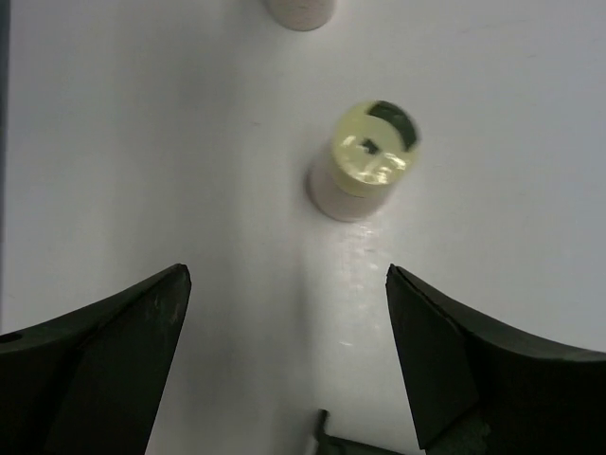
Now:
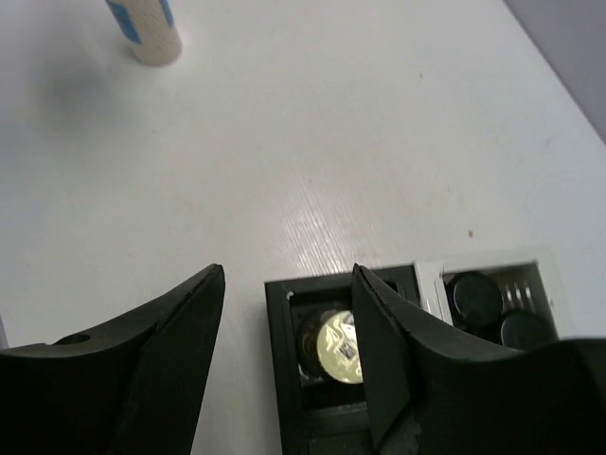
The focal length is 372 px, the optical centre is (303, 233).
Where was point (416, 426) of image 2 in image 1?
on the gripper
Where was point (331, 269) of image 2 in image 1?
hidden
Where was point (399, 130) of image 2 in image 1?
[580, 248]
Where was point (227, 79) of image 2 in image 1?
[378, 83]
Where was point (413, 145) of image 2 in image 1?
[590, 277]
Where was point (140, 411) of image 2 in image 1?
on the gripper
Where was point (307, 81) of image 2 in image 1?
[485, 126]
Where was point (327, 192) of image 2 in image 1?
hidden
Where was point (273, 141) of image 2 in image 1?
[405, 199]
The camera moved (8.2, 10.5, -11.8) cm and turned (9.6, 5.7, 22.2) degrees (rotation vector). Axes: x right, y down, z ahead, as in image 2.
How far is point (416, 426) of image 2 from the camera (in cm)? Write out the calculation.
Match in image 1: it moves with the camera, so can't triangulate
Estimated depth: about 7.1 cm
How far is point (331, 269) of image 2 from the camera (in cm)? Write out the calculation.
Match in image 1: hidden, so can't triangulate
Estimated depth: about 39.4 cm
